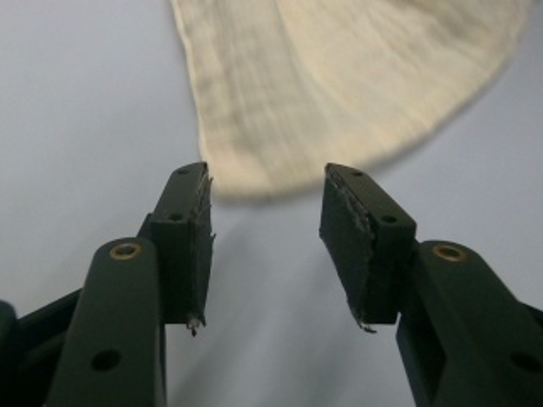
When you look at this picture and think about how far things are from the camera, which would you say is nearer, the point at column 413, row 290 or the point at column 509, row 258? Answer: The closer one is the point at column 413, row 290.
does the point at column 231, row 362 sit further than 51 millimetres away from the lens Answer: yes
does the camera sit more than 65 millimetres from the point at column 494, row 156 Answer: yes
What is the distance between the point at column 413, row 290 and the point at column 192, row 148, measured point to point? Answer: Around 104 millimetres.
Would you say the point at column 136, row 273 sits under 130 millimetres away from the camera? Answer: yes
